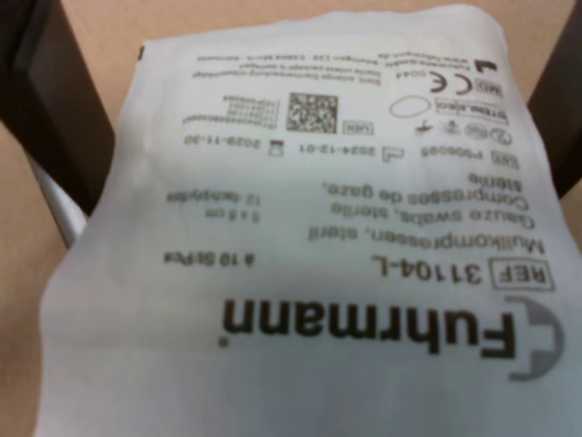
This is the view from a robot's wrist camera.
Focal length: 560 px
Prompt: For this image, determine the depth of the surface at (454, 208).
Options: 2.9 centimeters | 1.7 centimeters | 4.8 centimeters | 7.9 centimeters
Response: 7.9 centimeters

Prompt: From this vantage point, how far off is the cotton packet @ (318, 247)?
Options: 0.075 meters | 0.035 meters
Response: 0.075 meters

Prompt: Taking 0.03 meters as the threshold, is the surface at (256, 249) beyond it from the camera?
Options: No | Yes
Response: Yes

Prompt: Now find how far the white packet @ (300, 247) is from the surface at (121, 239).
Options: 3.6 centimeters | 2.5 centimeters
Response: 2.5 centimeters

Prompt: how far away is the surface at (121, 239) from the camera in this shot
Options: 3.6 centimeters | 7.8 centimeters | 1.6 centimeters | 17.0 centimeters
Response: 7.8 centimeters

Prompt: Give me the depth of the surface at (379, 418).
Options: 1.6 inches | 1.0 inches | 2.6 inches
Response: 2.6 inches

